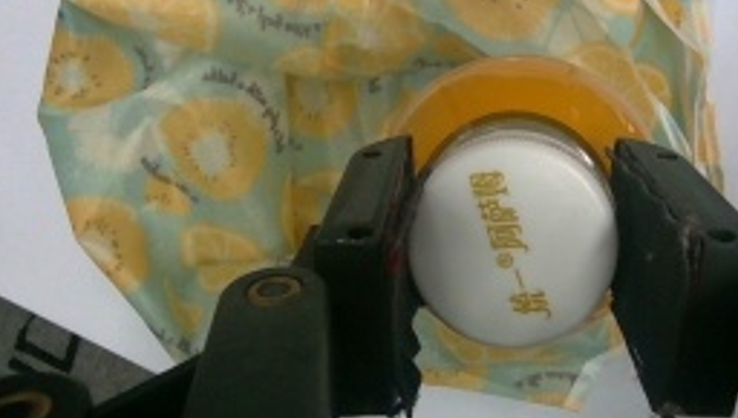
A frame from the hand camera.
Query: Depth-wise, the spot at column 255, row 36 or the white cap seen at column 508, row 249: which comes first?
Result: The white cap seen at column 508, row 249.
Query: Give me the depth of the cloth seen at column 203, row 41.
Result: ~25 centimeters.
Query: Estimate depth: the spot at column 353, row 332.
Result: ~8 centimeters.
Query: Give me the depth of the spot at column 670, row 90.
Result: ~25 centimeters.
